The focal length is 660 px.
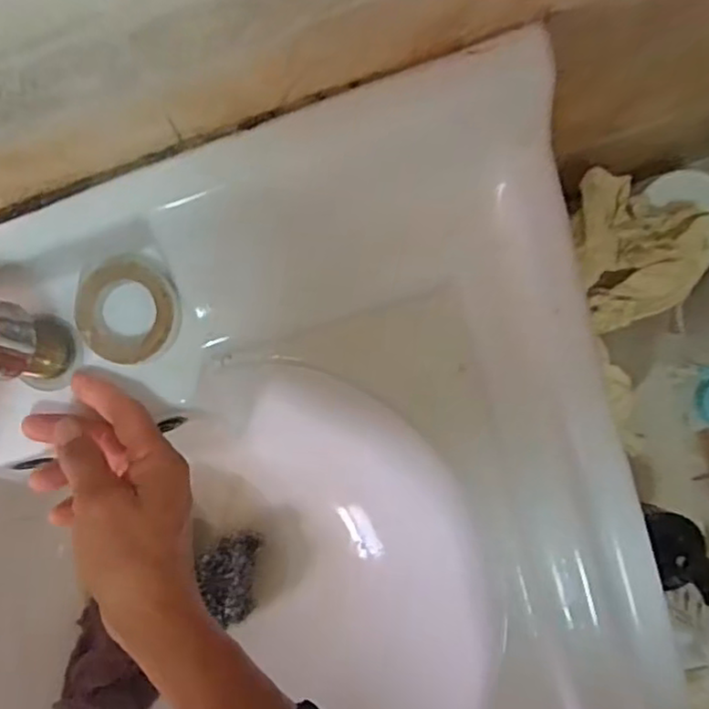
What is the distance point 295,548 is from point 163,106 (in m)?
0.34

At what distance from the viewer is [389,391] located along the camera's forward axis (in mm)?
430

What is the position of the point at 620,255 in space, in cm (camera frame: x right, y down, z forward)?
(23.0, -7.9, 67.6)

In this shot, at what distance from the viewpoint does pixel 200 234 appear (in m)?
0.38

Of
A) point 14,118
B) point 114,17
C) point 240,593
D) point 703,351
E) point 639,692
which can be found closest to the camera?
point 114,17

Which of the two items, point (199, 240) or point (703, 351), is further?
point (703, 351)

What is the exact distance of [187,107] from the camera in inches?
12.82

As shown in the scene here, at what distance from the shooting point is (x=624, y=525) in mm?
381

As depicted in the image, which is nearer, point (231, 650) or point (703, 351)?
point (231, 650)

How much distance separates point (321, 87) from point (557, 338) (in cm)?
17.7

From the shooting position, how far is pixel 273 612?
1.691ft

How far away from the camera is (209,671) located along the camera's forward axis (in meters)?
0.29

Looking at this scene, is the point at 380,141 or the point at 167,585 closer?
the point at 167,585

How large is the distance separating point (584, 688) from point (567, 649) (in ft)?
0.08

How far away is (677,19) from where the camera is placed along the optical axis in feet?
1.44

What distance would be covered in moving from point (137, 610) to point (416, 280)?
244 mm

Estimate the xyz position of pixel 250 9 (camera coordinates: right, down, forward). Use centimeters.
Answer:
(-4.3, -12.6, 27.5)

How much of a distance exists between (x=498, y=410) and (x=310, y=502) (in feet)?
0.58

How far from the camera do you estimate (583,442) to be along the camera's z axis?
383 millimetres

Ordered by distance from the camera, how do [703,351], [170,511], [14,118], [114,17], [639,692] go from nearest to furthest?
[114,17] < [14,118] < [170,511] < [639,692] < [703,351]

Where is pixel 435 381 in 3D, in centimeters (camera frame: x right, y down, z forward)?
(4.5, 2.0, 41.6)

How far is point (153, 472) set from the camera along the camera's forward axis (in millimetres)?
331

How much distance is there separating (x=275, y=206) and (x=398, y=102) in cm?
7.9
